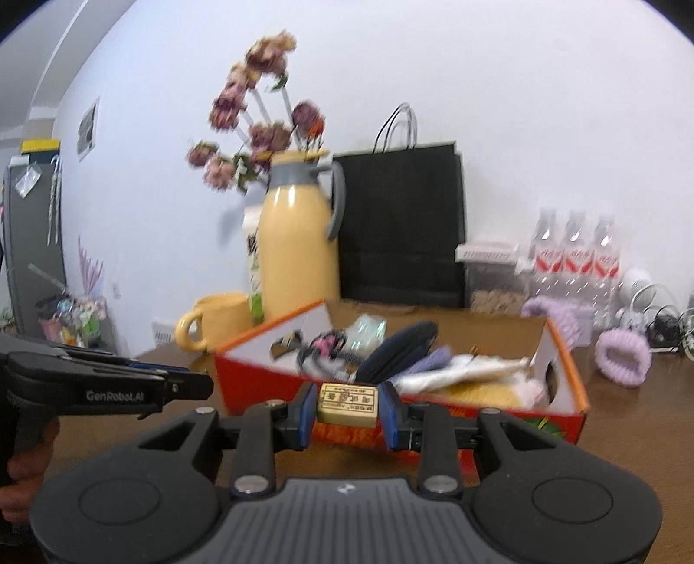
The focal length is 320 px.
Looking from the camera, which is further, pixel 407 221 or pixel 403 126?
pixel 403 126

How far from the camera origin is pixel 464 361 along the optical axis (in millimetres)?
246

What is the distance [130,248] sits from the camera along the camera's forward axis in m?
1.209

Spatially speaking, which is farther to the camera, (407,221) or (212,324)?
(407,221)

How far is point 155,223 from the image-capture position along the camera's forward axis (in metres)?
1.077

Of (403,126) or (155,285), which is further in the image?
(155,285)

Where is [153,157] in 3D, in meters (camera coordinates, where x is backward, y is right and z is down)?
(-1.003, -0.772, -0.618)

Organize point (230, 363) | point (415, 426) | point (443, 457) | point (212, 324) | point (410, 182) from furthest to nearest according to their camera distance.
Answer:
1. point (410, 182)
2. point (212, 324)
3. point (230, 363)
4. point (415, 426)
5. point (443, 457)

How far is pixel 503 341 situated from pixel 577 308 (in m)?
0.180

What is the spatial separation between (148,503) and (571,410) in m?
0.253

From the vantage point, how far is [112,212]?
4.067 ft

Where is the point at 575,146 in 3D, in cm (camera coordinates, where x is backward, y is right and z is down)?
(-45.3, 44.9, -32.8)

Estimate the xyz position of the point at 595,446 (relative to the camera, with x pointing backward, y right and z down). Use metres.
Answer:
(-0.214, 0.229, 0.123)

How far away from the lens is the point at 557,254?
0.496 m

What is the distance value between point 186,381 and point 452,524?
13.3 centimetres

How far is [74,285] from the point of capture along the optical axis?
174.9 centimetres

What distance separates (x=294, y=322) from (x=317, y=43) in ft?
2.425

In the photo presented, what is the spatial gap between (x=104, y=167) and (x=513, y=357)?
1930 mm

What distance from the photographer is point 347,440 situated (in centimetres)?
25.3

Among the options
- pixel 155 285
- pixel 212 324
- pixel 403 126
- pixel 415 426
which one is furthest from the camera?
pixel 155 285

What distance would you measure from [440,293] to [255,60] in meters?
0.510

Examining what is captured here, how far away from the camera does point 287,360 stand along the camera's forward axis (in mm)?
397

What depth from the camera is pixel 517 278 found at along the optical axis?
0.472 meters
